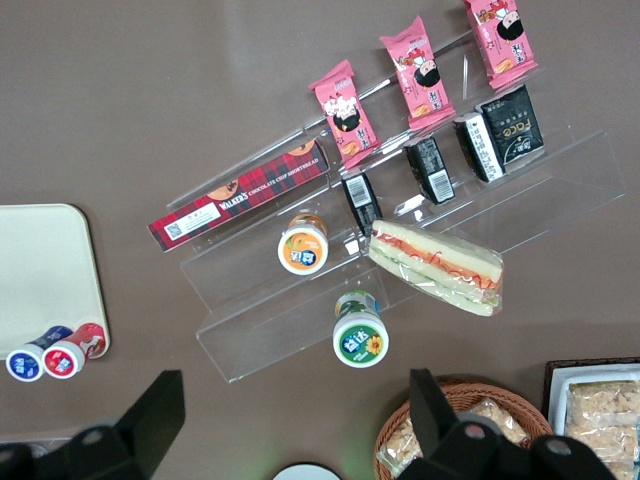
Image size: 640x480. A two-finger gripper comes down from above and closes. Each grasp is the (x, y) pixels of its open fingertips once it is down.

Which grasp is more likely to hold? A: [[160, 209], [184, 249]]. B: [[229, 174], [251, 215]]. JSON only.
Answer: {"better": "B", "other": "off_balance"}

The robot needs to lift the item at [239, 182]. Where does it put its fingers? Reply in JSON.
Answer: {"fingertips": [[230, 173], [253, 215]]}

